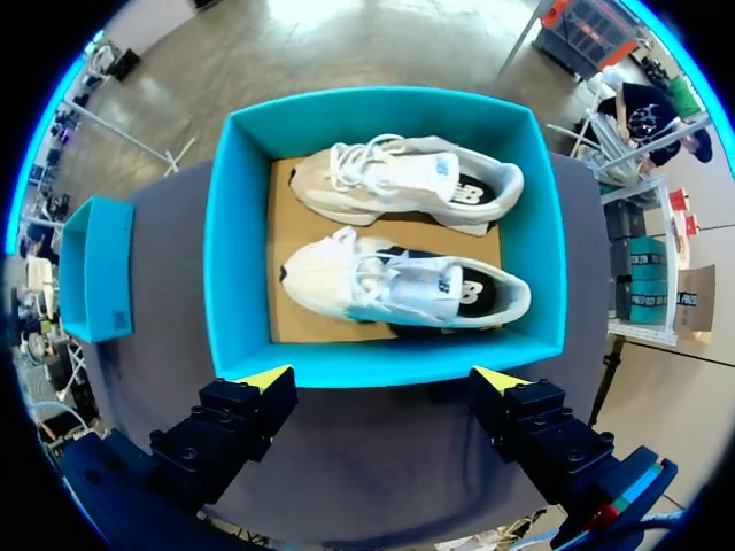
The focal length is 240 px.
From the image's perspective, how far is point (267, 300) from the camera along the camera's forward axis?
32.4 cm

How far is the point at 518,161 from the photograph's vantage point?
256mm

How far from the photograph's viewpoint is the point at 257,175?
11.22 inches

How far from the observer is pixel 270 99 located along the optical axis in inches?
42.38

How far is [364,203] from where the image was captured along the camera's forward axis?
0.888 feet

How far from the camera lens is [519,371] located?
0.350 meters

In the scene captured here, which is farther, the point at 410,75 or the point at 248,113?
the point at 410,75

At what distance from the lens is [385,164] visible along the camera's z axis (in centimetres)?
25.4

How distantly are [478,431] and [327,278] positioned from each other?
0.366 meters

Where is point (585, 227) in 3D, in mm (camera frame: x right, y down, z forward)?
(409, -110, 355)

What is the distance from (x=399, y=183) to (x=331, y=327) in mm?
213

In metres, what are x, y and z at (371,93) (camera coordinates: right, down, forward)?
(-0.013, -0.203, 0.202)

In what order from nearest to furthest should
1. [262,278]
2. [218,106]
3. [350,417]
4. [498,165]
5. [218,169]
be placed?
[218,169], [498,165], [262,278], [350,417], [218,106]

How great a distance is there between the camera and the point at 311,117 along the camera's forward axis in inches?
9.17

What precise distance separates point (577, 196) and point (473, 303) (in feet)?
1.154

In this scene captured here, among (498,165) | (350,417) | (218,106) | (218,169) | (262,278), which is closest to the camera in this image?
(218,169)

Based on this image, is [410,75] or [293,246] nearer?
[293,246]

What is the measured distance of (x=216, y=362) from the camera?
0.192 meters

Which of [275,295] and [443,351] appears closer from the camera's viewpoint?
[443,351]

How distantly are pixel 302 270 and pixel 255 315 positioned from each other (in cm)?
9.8

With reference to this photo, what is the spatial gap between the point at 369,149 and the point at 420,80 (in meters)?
1.456

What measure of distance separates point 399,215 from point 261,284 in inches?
8.57

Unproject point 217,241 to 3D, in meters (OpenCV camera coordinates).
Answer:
(-0.170, -0.042, 0.204)
